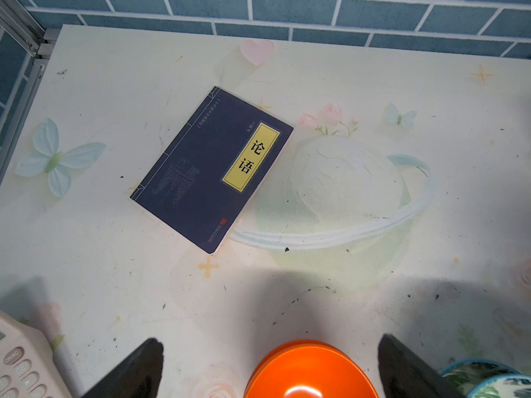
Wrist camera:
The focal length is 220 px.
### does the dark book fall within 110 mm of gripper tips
no

